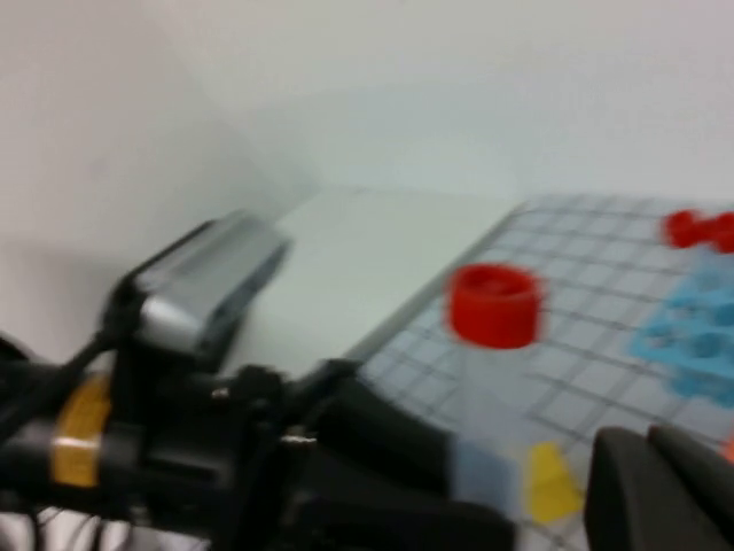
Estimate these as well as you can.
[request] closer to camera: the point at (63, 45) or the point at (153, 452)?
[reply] the point at (153, 452)
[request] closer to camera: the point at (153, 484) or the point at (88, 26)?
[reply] the point at (153, 484)
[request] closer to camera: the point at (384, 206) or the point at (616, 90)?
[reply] the point at (616, 90)
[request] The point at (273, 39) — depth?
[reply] 109.7 centimetres
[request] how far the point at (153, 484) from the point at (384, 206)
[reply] 92.3 centimetres
